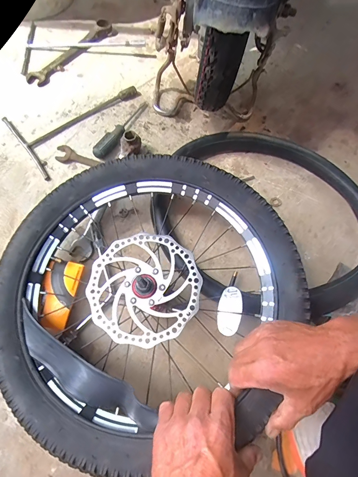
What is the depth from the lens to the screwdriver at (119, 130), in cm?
66.7
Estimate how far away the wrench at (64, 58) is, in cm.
74.9
